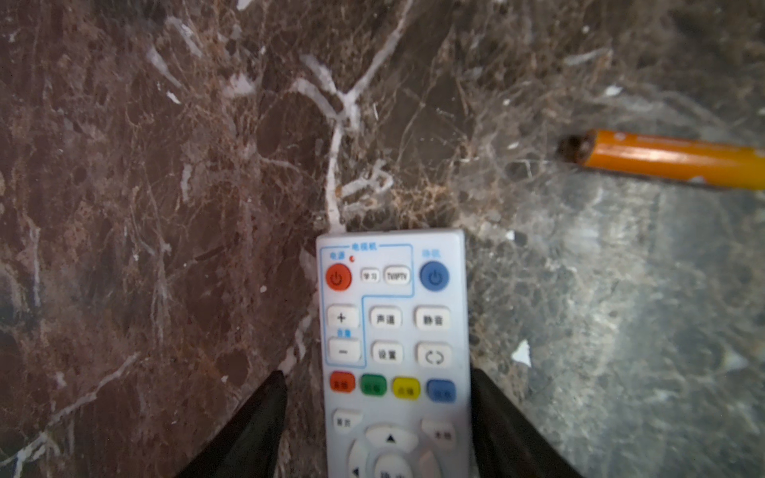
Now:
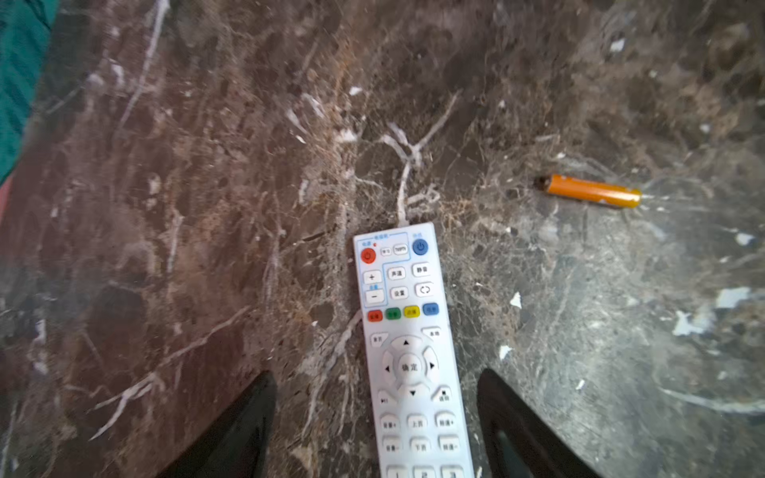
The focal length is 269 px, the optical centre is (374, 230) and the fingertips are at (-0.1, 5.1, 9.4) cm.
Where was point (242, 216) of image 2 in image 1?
[112, 225]
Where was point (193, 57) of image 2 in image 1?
out of view
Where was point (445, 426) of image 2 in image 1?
out of view
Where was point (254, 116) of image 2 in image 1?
[104, 64]
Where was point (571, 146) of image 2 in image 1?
[633, 70]
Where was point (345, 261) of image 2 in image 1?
[256, 290]
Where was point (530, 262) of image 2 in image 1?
[547, 291]
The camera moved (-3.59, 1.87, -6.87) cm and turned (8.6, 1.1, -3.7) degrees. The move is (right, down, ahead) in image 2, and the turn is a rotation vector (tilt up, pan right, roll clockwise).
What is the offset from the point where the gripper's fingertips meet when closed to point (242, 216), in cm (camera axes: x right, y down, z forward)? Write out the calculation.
Match in image 1: (112, 225)
Lens distortion: small
With the camera's turn undone = (112, 225) rotated by (-8.6, -1.1, 3.7) degrees = (100, 248)
Disparity in x = 100 - 242 = -142 px
Pixels from centre = 100 - 374 = -274 px
Depth = (focal length * move right - pixels from centre * move ahead) / disparity = (269 * (-3.59) - (-274) * (-6.87)) / (-142) = (-965.71 - 1882.38) / (-142) = -2848.09 / (-142) = 20.1 cm
Right of the camera = (x - centre x) * depth / focal length = (242 - 374) * 20.1 / 269 = -9.9 cm
Down from the camera = (y - centre y) * depth / focal length = (216 - 230) * 20.1 / 269 = -1.0 cm
From the fingertips = (right, down, depth) - fingertips = (-9.9, -1.0, 20.1) - (-0.1, 5.1, 9.4) = (-9.8, -6.1, 10.7) cm
Between the fingers? no
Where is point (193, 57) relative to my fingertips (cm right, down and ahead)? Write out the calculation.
Match in image 1: out of view, so can't triangulate
Depth by eye ~ 22.2 cm
Right of the camera ~ -15.0 cm
Down from the camera ~ -13.3 cm
From the fingertips = (right, down, depth) - fingertips = (-15.0, -13.3, 22.2) - (-0.1, 5.1, 9.4) = (-14.9, -18.4, 12.8) cm
Between the fingers? no
